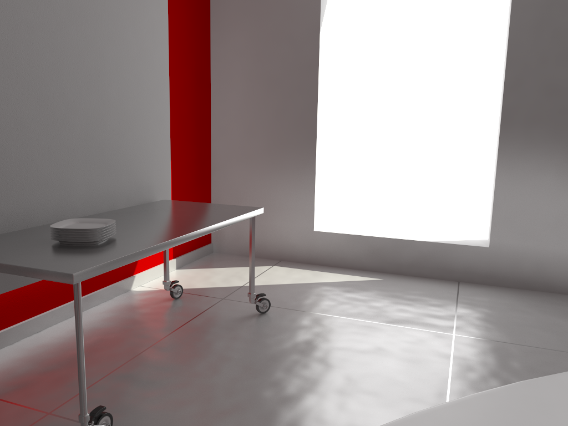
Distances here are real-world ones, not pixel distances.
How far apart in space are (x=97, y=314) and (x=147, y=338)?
0.53m

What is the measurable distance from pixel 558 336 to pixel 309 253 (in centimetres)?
201

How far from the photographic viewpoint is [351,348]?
2.65 metres

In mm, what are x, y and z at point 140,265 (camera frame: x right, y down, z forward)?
(-1059, 391, 3632)

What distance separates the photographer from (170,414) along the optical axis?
6.55 ft

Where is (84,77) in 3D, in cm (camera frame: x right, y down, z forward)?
(-104, -71, 256)

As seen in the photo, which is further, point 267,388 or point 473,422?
point 267,388

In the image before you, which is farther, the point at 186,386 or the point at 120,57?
the point at 120,57

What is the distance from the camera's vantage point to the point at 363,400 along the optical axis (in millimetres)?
2130

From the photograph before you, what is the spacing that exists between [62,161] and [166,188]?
3.06 ft

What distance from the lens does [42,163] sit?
2359mm

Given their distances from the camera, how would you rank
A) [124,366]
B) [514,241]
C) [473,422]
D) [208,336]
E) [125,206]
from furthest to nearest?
[514,241]
[125,206]
[208,336]
[124,366]
[473,422]

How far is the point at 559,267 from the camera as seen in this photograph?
360cm

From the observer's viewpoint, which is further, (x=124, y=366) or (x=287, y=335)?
(x=287, y=335)

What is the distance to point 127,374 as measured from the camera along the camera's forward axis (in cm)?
231

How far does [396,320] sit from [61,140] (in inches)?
85.3

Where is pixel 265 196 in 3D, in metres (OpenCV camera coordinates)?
(-0.16, -0.15, 4.35)

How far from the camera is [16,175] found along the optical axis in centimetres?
223

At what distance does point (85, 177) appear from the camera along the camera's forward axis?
263 cm

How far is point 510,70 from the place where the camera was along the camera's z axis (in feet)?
11.6

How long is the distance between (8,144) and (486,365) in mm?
2505

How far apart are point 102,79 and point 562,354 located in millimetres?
2892

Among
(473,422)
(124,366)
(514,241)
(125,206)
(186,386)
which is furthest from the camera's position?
(514,241)
